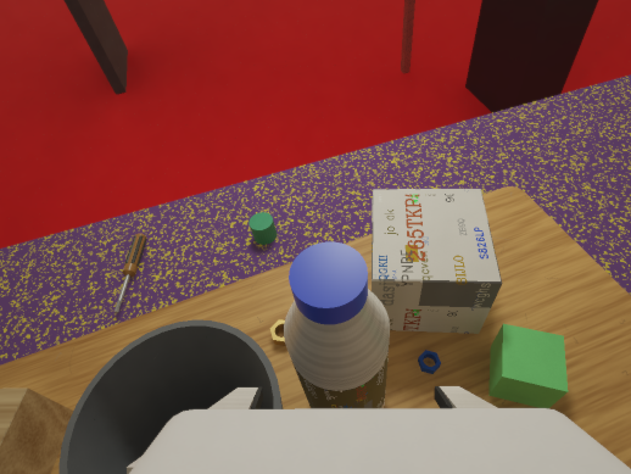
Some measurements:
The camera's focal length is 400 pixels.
Depth to the cube at (528, 367), please.
1: 12.8 centimeters
2: 23.0 centimeters
2
Pick the farther one: the cup at (149, 401) or the box at (433, 258).
1: the cup
2: the box
2
Order the bottle at (336, 329) and the nut at (431, 356) by distance to the camera: which is closest?
1: the nut
2: the bottle
2
